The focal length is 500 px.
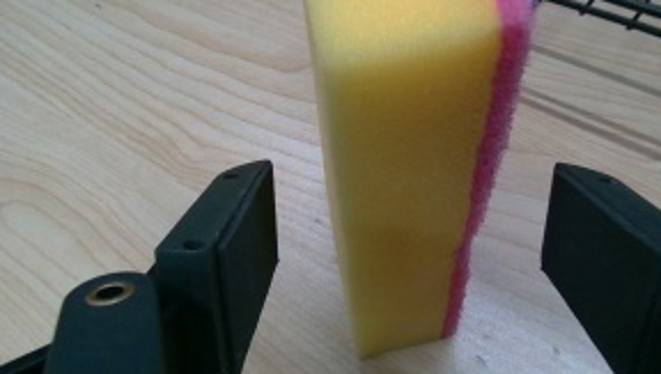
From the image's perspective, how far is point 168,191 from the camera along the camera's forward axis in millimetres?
196

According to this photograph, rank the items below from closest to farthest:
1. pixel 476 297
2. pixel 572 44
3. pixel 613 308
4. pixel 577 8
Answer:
pixel 613 308
pixel 476 297
pixel 577 8
pixel 572 44

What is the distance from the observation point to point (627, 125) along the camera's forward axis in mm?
192

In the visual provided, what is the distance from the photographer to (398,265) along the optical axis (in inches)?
4.19

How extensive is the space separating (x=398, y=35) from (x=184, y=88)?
0.607 ft

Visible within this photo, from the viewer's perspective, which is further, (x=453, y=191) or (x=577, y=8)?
(x=577, y=8)

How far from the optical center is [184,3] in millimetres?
278

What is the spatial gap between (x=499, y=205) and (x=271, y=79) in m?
0.117

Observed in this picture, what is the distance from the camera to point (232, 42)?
0.823 feet

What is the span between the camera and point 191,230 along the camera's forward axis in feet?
0.252

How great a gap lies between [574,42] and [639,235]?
0.184 metres

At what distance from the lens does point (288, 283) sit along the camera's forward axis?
0.546 feet

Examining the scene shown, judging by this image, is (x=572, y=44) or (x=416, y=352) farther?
(x=572, y=44)

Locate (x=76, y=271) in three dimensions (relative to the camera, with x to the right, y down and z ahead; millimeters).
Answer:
(-86, 29, 178)

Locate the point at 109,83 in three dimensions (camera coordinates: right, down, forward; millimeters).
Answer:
(-102, -48, 240)

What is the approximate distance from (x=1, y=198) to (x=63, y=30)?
0.365 feet

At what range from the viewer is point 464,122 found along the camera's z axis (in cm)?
7.5

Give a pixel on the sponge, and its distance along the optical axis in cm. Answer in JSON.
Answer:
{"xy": [402, 113], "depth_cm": 7.2}
